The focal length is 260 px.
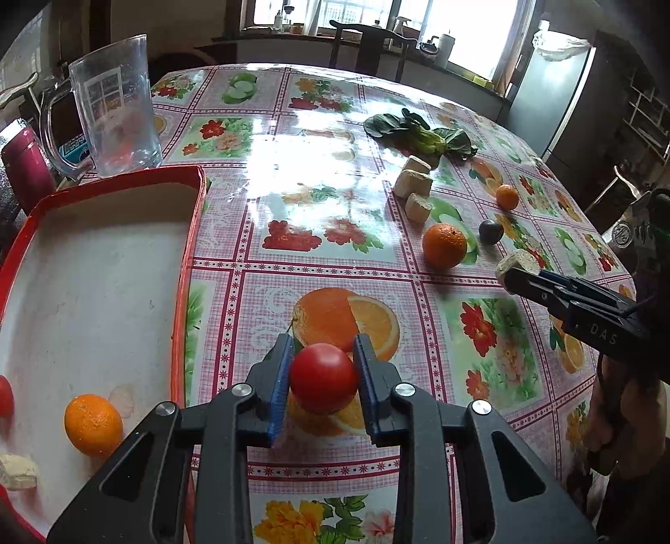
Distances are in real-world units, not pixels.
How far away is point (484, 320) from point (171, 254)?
9.29 inches

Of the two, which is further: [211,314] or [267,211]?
[267,211]

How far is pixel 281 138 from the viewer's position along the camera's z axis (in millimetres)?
266

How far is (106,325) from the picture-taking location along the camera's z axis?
119mm

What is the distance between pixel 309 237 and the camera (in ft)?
0.617

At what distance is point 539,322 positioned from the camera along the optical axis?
177 mm

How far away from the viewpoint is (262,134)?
10.45 inches

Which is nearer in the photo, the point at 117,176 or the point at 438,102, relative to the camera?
the point at 117,176

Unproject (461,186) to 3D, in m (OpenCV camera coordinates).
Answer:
(0.174, -0.111, 0.277)

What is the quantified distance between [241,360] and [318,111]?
325mm

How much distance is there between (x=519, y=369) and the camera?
0.482 feet

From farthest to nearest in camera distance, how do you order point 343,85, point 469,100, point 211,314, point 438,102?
point 469,100
point 438,102
point 343,85
point 211,314

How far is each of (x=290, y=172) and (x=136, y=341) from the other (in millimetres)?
193

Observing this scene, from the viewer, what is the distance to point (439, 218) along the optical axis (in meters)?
0.229

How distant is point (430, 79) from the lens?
1.108 meters

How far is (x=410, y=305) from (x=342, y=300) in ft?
0.153

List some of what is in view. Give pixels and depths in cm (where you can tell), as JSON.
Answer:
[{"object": "pale chunk", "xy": [17, 472]}, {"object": "clear jug", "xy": [115, 109]}, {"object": "desk", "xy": [327, 201], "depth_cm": 21.4}, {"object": "red tray", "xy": [191, 234], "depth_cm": 13.6}, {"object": "tomato", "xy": [323, 378], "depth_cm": 9.6}]

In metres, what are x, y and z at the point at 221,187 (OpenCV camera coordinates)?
(-0.090, -0.077, 0.208)
